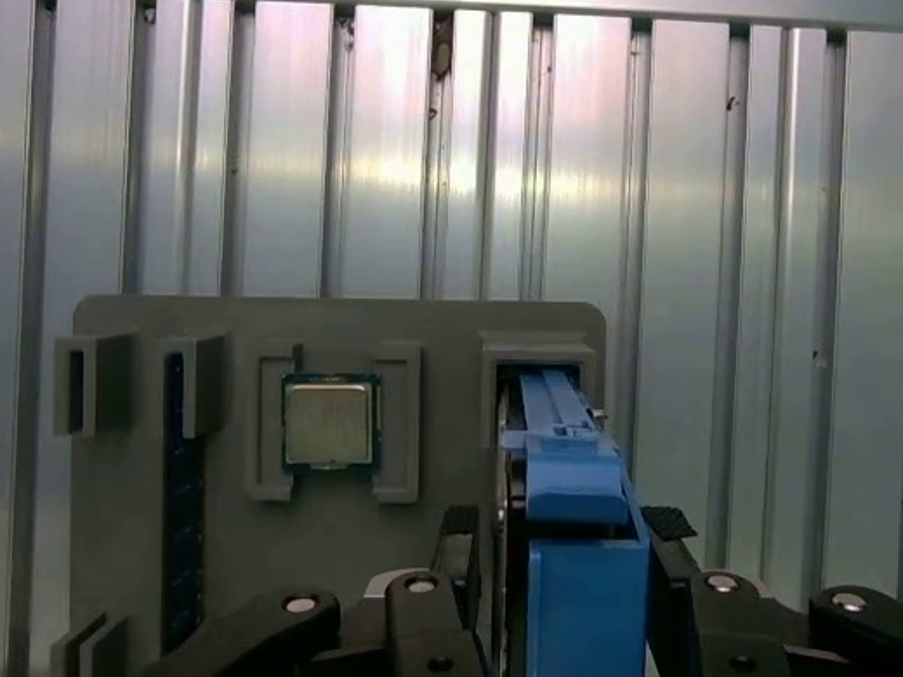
Input: For my lab report, what is the width of the small square CPU chip at (x=330, y=415) in cm? Leave out the unit.
Output: 3.4
